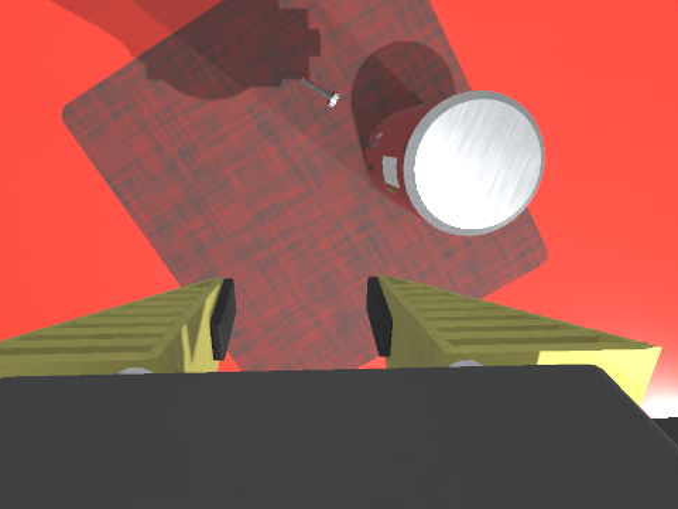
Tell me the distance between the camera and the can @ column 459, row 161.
206 mm
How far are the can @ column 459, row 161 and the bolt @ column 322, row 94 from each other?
134 mm
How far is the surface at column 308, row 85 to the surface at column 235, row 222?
108 mm
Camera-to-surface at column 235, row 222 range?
324 mm
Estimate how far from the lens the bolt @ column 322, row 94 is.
303 mm
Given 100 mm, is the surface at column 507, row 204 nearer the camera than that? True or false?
false
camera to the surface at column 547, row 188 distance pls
342 mm
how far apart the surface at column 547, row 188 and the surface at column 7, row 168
386 mm
